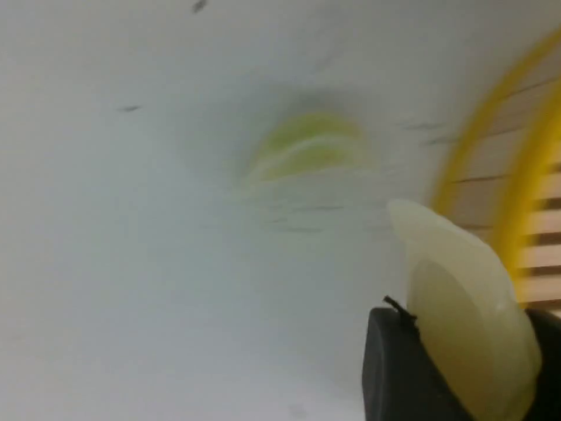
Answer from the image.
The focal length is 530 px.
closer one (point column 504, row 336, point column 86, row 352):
Point column 504, row 336
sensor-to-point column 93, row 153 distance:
21.5 cm
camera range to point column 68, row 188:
21.4 cm
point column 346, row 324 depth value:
24.2 cm
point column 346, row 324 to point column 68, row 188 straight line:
13.5 cm
